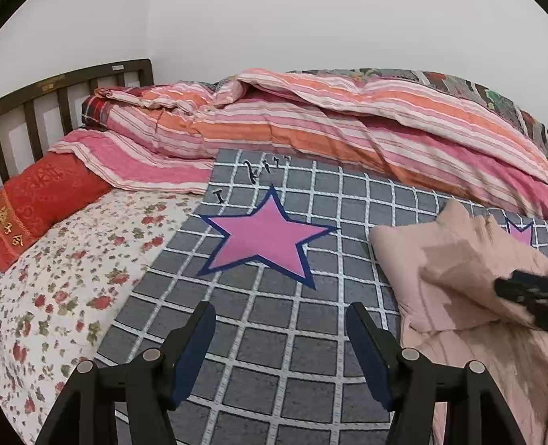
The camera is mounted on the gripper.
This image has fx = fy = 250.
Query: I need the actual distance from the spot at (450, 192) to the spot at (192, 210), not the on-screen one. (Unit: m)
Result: 0.437
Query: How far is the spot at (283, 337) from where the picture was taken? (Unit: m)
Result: 0.185
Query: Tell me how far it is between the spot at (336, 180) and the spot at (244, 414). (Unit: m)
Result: 0.323
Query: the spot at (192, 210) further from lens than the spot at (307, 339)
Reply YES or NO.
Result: YES.
